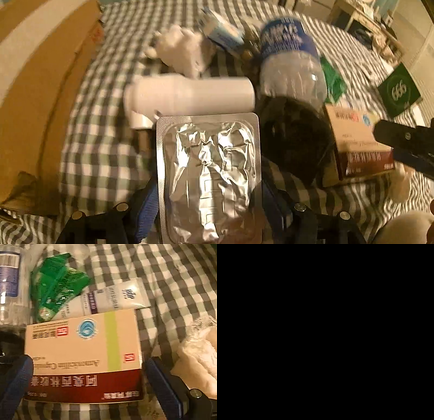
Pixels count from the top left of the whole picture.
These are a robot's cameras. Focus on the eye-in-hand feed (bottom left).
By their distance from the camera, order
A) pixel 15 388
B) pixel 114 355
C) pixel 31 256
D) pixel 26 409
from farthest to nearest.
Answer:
pixel 31 256 → pixel 26 409 → pixel 114 355 → pixel 15 388

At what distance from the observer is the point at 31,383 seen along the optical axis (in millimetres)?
136

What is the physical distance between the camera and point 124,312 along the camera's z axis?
13.6cm

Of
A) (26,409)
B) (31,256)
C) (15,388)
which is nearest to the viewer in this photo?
(15,388)

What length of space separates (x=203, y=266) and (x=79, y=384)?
0.574ft

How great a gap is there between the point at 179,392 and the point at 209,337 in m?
0.063

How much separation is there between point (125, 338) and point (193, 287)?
9.4 centimetres

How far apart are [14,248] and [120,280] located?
4.83 inches

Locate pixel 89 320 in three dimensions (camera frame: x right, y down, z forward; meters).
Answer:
(-0.015, -0.009, 0.139)

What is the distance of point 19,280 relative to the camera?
6.00 inches

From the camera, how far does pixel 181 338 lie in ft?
0.484

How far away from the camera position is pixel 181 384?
0.084m

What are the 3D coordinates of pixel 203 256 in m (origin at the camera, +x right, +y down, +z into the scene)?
(0.116, -0.084, 0.165)

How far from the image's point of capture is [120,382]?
12.1 cm

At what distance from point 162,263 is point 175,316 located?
63mm

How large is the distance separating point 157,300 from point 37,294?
0.120 m

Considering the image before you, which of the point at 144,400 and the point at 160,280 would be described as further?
the point at 160,280

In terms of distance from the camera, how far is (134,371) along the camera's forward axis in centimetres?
12.2

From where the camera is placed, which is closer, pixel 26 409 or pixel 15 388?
pixel 15 388

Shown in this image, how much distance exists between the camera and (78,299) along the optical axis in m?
0.169

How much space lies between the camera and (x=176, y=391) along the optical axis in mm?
79

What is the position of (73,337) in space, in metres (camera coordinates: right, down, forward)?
(-0.028, 0.005, 0.138)

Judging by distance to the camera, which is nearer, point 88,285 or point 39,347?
point 39,347
